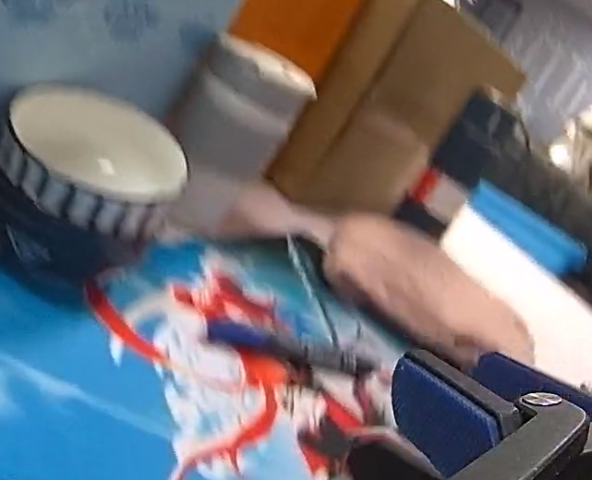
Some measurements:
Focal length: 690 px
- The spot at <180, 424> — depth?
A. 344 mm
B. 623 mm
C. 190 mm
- A. 344 mm
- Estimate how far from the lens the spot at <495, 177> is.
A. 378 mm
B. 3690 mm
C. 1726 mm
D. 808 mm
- C. 1726 mm
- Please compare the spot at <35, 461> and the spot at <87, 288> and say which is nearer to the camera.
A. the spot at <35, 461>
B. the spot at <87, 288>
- A. the spot at <35, 461>
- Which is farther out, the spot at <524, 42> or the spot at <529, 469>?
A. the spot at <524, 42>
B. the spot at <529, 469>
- A. the spot at <524, 42>
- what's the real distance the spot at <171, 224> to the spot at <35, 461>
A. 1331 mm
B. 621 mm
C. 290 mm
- C. 290 mm
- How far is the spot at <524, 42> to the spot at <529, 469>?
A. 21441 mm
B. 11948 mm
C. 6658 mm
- C. 6658 mm
